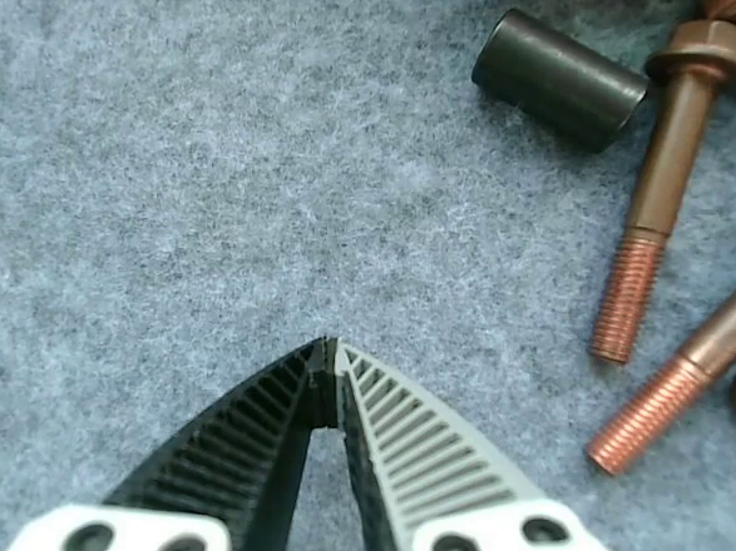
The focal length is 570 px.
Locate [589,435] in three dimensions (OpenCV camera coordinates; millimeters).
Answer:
(50, 36, 130)

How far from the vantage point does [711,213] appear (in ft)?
0.419

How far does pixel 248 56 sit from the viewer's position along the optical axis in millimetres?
132

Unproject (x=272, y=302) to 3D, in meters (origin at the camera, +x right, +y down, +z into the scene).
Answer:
(-0.022, 0.006, 0.133)

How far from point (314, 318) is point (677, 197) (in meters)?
0.082

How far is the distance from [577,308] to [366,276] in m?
0.048

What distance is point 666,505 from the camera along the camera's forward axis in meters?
0.130

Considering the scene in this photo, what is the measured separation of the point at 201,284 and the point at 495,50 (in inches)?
3.29

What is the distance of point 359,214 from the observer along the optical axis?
5.20 inches

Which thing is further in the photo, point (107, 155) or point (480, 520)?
point (107, 155)

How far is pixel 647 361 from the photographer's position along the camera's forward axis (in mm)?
130

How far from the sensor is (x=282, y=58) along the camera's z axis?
0.132 metres

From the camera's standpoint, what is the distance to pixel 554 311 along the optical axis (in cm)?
13.1

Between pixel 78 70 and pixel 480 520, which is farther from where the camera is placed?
pixel 78 70

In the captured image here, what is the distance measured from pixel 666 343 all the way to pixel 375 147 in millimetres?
78

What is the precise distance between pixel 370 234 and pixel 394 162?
1.8 centimetres

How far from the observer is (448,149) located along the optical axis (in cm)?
13.1

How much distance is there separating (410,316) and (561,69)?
0.061 metres

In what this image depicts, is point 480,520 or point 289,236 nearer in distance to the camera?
point 480,520

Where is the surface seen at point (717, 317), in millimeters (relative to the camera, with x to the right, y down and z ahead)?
(72, 9, 121)

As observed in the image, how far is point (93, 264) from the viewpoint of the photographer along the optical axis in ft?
0.440
